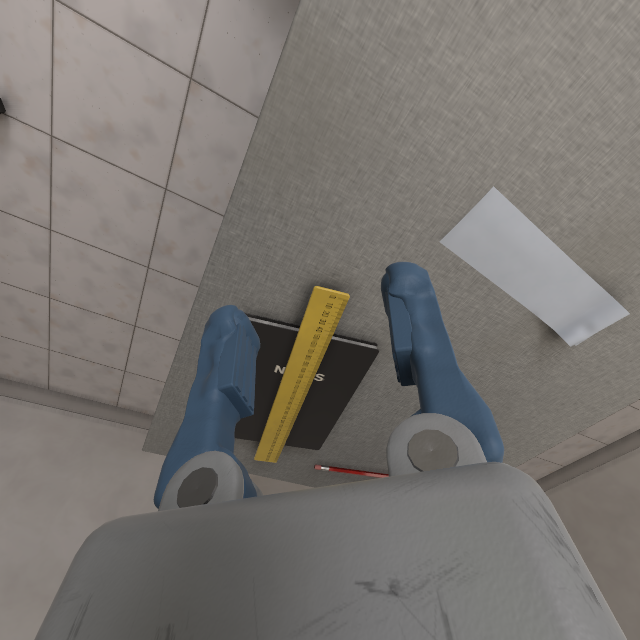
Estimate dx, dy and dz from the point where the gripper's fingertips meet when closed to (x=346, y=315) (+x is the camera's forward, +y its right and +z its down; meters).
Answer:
(0.197, 0.028, -0.001)

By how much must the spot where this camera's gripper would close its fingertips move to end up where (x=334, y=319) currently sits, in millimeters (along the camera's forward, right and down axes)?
(179, 15, 3)

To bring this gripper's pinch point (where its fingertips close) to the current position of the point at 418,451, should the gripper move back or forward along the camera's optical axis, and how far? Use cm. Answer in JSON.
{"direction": "back", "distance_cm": 6.1}

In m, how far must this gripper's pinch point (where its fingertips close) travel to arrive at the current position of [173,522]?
0.084

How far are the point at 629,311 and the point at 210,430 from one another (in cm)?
42.3

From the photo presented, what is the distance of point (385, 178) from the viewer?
23.9cm

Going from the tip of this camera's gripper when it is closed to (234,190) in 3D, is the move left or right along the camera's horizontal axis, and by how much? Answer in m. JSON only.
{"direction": "left", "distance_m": 0.064}

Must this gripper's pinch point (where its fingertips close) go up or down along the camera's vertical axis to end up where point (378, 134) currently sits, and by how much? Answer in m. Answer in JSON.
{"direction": "up", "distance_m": 0.125}

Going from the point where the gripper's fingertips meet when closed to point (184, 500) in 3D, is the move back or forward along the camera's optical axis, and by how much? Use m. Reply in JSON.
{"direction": "back", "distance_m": 0.056}

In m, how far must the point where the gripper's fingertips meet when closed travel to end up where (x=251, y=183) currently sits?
0.160

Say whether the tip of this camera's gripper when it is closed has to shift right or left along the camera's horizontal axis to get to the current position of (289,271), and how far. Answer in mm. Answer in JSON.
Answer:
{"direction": "left", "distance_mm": 26}

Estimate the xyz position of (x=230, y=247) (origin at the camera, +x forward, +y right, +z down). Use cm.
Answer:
(27.1, -7.6, -6.2)

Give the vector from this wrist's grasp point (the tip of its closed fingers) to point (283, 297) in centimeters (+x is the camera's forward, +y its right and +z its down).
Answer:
(18.1, -3.3, -1.8)

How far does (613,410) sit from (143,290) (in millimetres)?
1310

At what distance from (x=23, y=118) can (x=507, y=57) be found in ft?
3.801

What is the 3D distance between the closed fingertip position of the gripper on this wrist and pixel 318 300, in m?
0.166

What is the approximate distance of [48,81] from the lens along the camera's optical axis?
0.789m

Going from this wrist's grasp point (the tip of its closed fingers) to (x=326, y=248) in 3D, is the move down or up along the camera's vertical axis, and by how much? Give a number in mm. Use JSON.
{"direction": "up", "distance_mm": 57}

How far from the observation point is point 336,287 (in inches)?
11.76

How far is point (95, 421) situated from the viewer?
1.517 m
